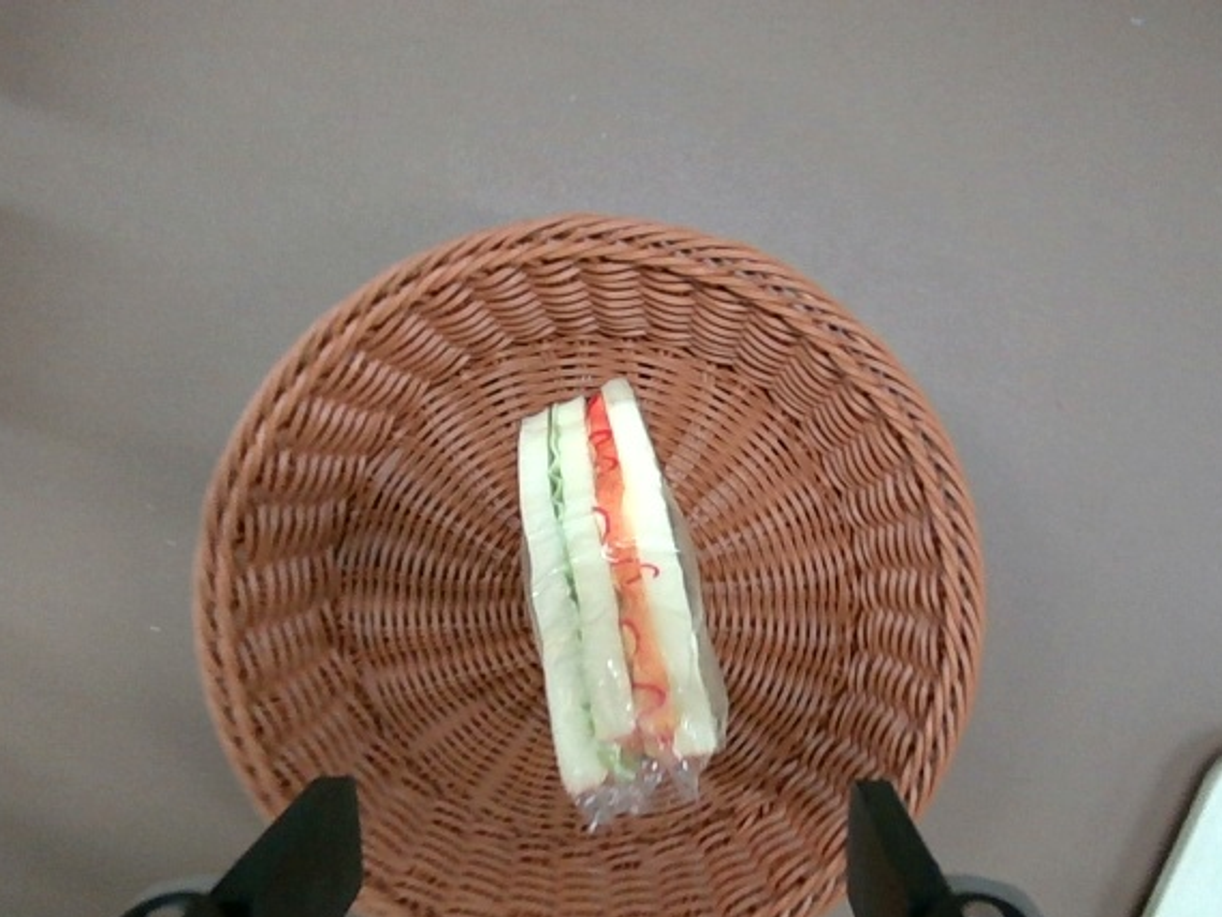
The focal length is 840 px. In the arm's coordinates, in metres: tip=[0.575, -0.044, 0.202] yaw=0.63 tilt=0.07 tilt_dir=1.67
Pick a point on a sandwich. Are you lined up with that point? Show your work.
Sandwich: pixel (617, 613)
Where the gripper would land: (618, 676)
Offset right in the picture ≈ 0.000 m
Offset up in the picture ≈ 0.016 m
Picture right, in the arm's axes = (cos(yaw), sin(yaw)) = (cos(0.63), sin(0.63)) = (0.808, 0.589)
Picture up, in the arm's axes = (-sin(yaw), cos(yaw)) = (-0.589, 0.808)
Move = offset right × picture right + offset up × picture up = 0.000 × (0.808, 0.589) + 0.016 × (-0.589, 0.808) = (-0.009, 0.013) m
New position = tip + move = (0.575, -0.044) + (-0.009, 0.013) = (0.566, -0.031) m
Length of the move = √((-0.009)² + 0.013²) = 0.016 m
Lined up (within 0.02 m)? 0.016 < 0.02, so yes
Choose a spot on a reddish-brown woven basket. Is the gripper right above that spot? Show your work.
Reddish-brown woven basket: pixel (881, 452)
Where the gripper would land: (618, 676)
Offset right in the picture ≈ 0.099 m
Offset up in the picture ≈ 0.064 m
Picture right, in the arm's axes = (cos(yaw), sin(yaw)) = (cos(0.63), sin(0.63)) = (0.808, 0.589)
Picture up, in the arm's axes = (-sin(yaw), cos(yaw)) = (-0.589, 0.808)
Move = offset right × picture right + offset up × picture up = 0.099 × (0.808, 0.589) + 0.064 × (-0.589, 0.808) = (0.042, 0.110) m
New position = tip + move = (0.575, -0.044) + (0.042, 0.110) = (0.617, 0.066) m
Length of the move = √(0.042² + 0.110²) = 0.118 m
Lined up (within 0.02 m)? 0.118 ≥ 0.02, so no
